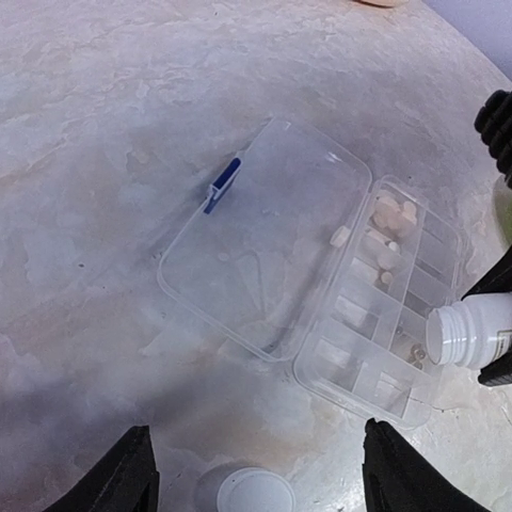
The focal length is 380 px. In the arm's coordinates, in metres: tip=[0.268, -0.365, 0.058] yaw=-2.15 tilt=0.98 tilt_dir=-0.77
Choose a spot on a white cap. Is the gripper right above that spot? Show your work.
White cap: at (252, 490)
Spot straight below the gripper: (225, 443)
Gap right in the picture ≈ 0.011 m
Gap up in the picture ≈ -0.020 m
Picture right, in the arm's axes = (cos(yaw), sin(yaw)) = (cos(-2.15), sin(-2.15)) = (-0.547, -0.837)
Picture up, in the arm's axes = (-sin(yaw), cos(yaw)) = (0.837, -0.547)
Move = gap right × picture right + gap up × picture up = 0.011 × (-0.547, -0.837) + (-0.020) × (0.837, -0.547) = (-0.023, 0.002) m
Goal = tip + move = (0.268, -0.365) + (-0.023, 0.002) = (0.245, -0.363) m
Length of the move = √((-0.023)² + 0.002²) = 0.023 m
Lined up (within 0.02 m)? 0.023 ≥ 0.02, so no
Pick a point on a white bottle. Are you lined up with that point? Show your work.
White bottle: at (473, 331)
Spot straight below the gripper: (225, 443)
Gap right in the picture ≈ 0.089 m
Gap up in the picture ≈ 0.033 m
Picture right, in the arm's axes = (cos(yaw), sin(yaw)) = (cos(-2.15), sin(-2.15)) = (-0.547, -0.837)
Picture up, in the arm's axes = (-sin(yaw), cos(yaw)) = (0.837, -0.547)
Move = gap right × picture right + gap up × picture up = 0.089 × (-0.547, -0.837) + 0.033 × (0.837, -0.547) = (-0.021, -0.093) m
Goal = tip + move = (0.268, -0.365) + (-0.021, -0.093) = (0.247, -0.458) m
Length of the move = √((-0.021)² + (-0.093)²) = 0.095 m
Lined up (within 0.02 m)? 0.095 ≥ 0.02, so no
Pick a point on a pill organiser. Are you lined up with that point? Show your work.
Pill organiser: at (321, 269)
Spot straight below the gripper: (225, 443)
Gap right in the picture ≈ 0.048 m
Gap up in the picture ≈ 0.082 m
Picture right, in the arm's axes = (cos(yaw), sin(yaw)) = (cos(-2.15), sin(-2.15)) = (-0.547, -0.837)
Picture up, in the arm's axes = (-sin(yaw), cos(yaw)) = (0.837, -0.547)
Move = gap right × picture right + gap up × picture up = 0.048 × (-0.547, -0.837) + 0.082 × (0.837, -0.547) = (0.042, -0.085) m
Goal = tip + move = (0.268, -0.365) + (0.042, -0.085) = (0.310, -0.450) m
Length of the move = √(0.042² + (-0.085)²) = 0.095 m
Lined up (within 0.02 m)? 0.095 ≥ 0.02, so no
